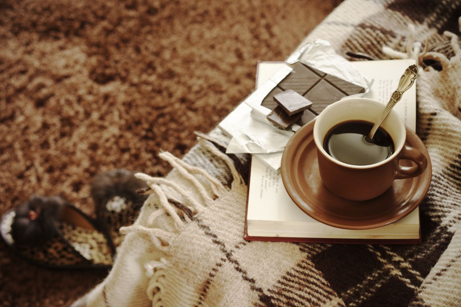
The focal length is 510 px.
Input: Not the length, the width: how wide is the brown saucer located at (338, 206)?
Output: Maybe 14.2 cm.
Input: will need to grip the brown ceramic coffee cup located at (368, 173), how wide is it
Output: It measures about 9.4 cm.
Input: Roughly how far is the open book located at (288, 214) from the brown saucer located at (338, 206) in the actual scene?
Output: That's roughly 5.4 cm.
